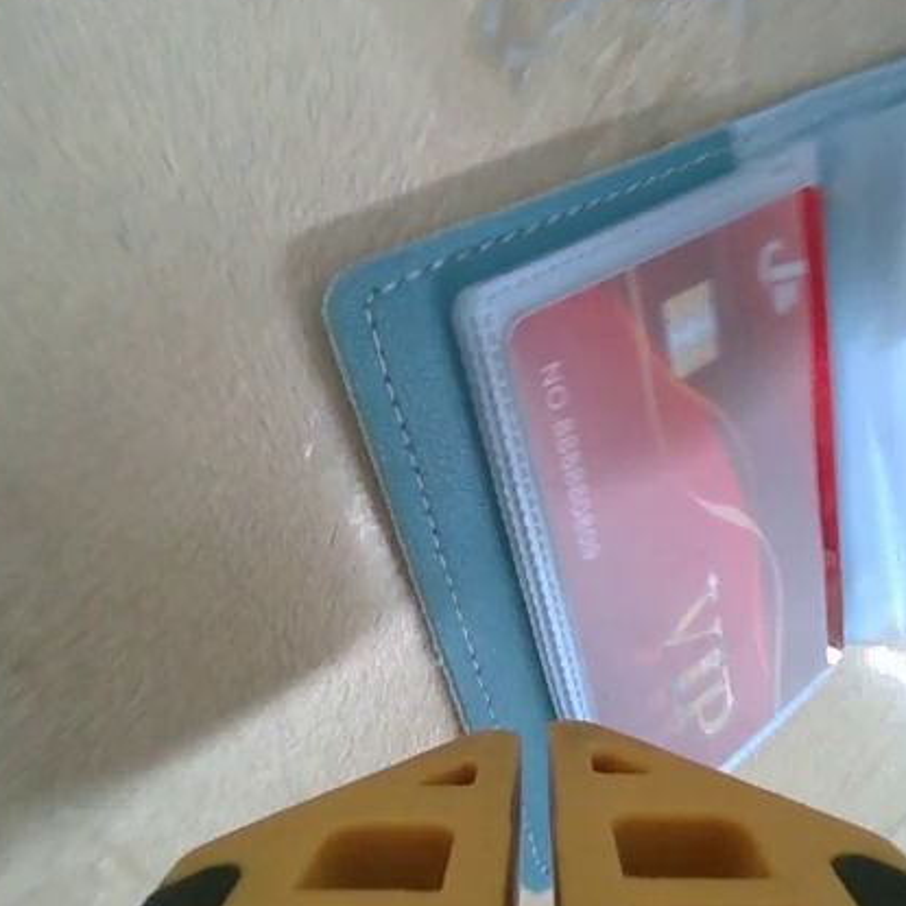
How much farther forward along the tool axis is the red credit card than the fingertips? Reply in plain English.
Only counting the approach direction, the red credit card is forward of the fingertip plane by 3.4 cm.
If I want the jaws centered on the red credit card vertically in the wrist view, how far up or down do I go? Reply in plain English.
For the arm to point straight at the red credit card, its up/down shift in the gripper's own frame is 3.2 cm up.
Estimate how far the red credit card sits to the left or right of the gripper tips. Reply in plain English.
Measured sideways from the fingers, the position of the red credit card is 1.9 cm to the right.
